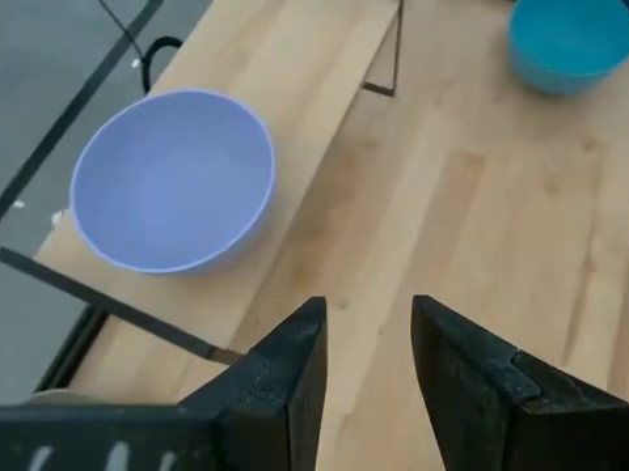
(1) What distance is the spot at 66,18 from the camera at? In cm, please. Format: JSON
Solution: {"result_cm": 193.2}
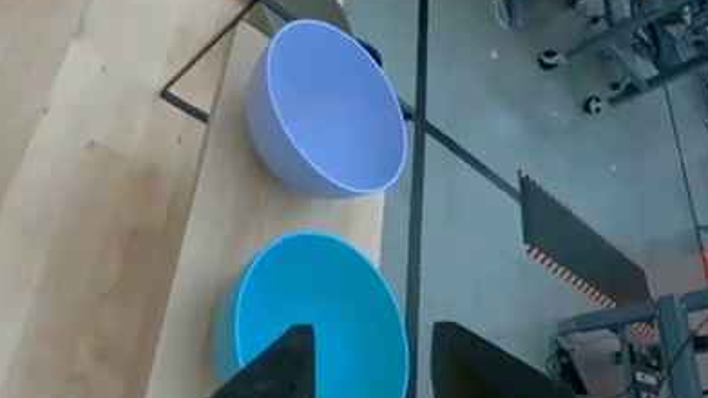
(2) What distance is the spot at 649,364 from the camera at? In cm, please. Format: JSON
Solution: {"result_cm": 275.4}
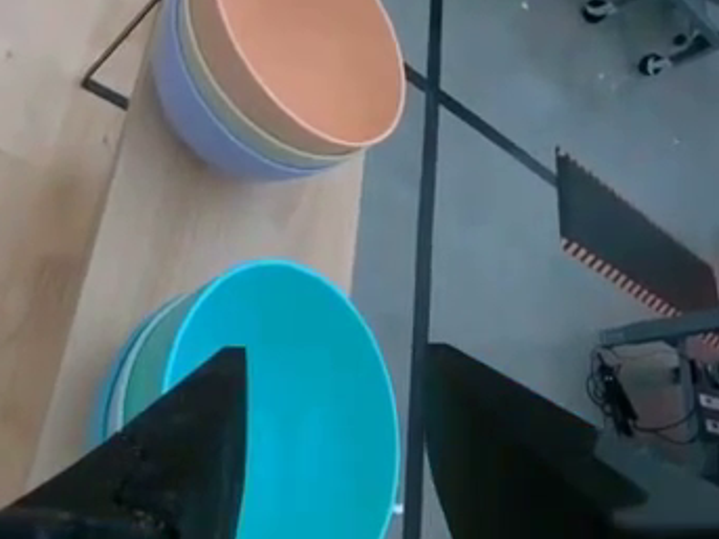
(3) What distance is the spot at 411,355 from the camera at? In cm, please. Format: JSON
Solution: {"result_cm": 203.9}
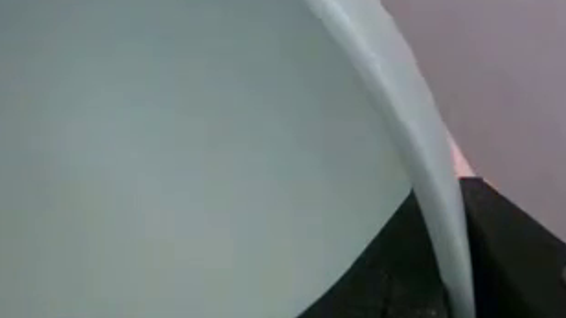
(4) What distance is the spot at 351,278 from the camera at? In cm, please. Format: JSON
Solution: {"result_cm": 7.0}
